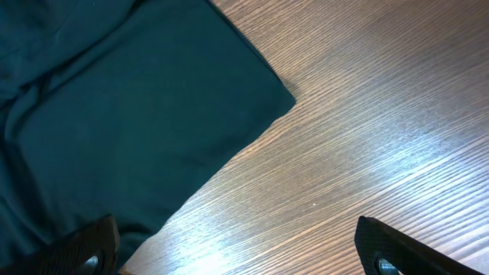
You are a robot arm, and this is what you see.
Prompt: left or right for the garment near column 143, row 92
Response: Left

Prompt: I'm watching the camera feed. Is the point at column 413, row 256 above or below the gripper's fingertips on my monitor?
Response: Below

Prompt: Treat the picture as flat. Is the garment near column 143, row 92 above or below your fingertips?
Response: Above

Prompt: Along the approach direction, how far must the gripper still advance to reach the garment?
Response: 19 cm

